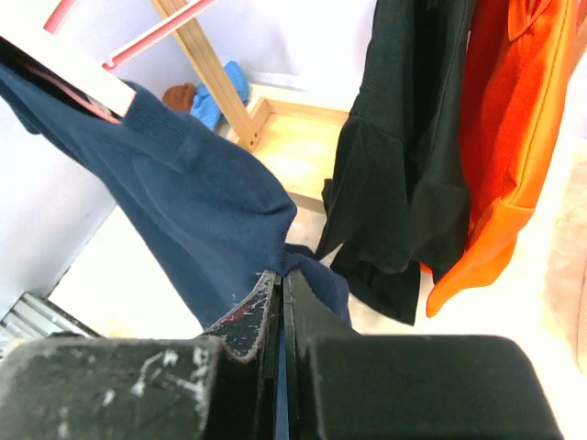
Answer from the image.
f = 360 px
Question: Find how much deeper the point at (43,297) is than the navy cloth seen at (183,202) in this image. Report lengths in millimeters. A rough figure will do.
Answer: Around 634 mm deeper.

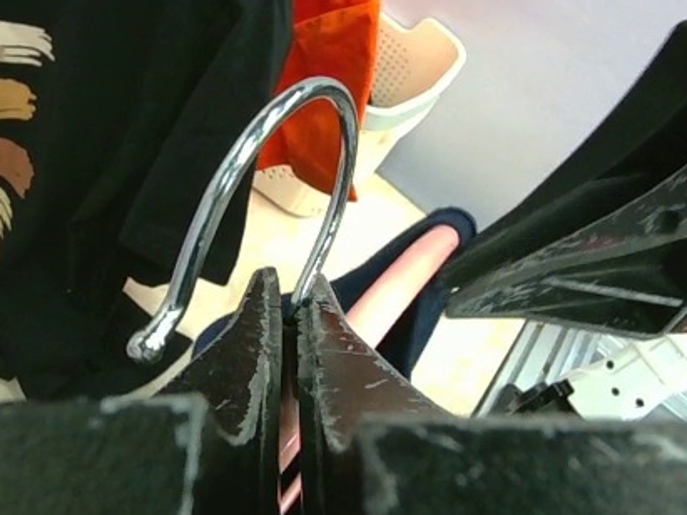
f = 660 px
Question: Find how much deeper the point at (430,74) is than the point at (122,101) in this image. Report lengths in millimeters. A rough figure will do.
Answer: Around 471 mm deeper.

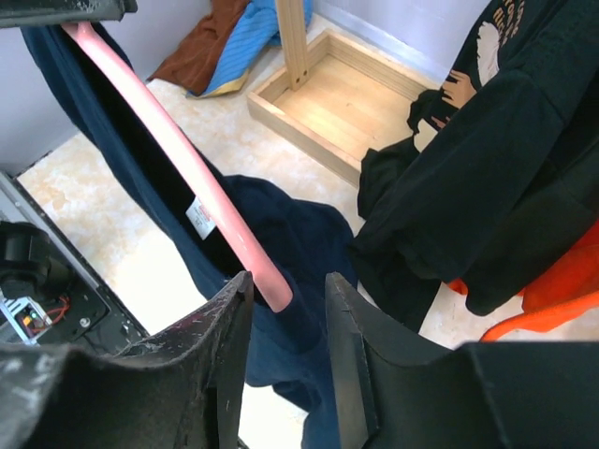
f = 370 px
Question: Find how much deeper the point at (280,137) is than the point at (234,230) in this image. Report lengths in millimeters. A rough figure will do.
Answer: Around 538 mm deeper.

